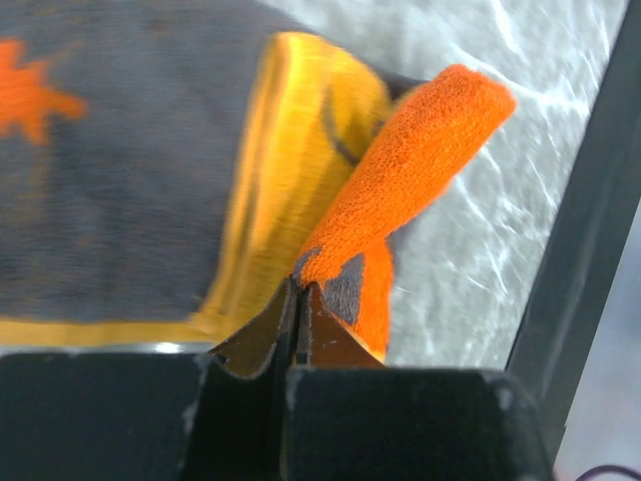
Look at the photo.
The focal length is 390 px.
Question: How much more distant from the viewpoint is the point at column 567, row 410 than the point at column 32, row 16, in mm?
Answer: Approximately 247mm.

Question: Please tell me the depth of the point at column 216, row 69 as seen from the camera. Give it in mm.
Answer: Approximately 140mm.

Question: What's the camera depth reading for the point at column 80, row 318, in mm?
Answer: Approximately 133mm.

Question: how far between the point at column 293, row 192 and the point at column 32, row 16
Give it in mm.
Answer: Approximately 94mm.

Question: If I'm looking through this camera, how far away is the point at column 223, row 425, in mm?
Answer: Approximately 44mm.

